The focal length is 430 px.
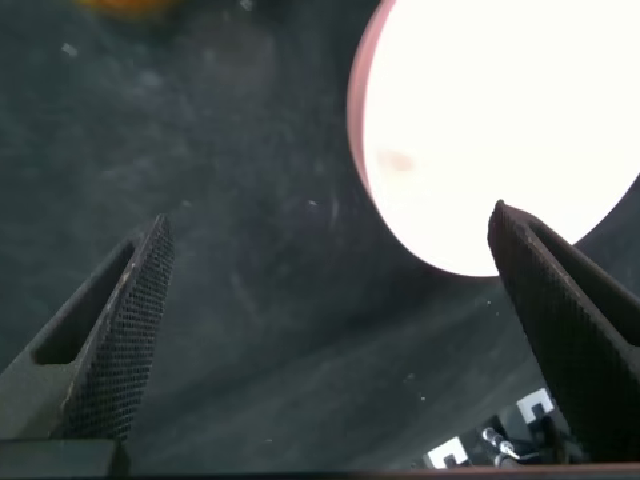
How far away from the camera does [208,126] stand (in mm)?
203

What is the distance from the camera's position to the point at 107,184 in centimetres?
19.7

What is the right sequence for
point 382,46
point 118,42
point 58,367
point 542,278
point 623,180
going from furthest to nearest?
1. point 623,180
2. point 118,42
3. point 382,46
4. point 542,278
5. point 58,367

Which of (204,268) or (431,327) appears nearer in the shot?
(204,268)

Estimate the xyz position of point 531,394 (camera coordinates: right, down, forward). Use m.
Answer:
(0.175, 0.128, 0.366)

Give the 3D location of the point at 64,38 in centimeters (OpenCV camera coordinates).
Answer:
(-10.5, -8.3, 17.0)

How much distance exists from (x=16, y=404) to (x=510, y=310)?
1.028 ft

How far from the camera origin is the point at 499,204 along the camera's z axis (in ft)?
0.379

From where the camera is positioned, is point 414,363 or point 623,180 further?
point 414,363

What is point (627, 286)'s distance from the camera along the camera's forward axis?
361mm

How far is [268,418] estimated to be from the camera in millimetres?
278

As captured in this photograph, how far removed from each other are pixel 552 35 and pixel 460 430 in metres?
0.293

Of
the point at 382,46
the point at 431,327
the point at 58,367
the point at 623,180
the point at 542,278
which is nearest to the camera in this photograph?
the point at 58,367

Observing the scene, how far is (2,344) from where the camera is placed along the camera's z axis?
203 mm

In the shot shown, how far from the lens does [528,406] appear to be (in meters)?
0.367

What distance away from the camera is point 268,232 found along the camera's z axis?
0.234 m

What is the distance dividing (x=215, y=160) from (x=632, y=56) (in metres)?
0.187

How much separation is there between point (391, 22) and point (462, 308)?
207 mm

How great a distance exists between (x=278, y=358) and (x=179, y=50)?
178mm

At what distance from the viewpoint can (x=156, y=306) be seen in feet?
0.338

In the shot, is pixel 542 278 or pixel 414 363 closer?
pixel 542 278

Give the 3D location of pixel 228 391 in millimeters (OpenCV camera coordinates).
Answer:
(-56, 92, 259)

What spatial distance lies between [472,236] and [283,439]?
188 mm
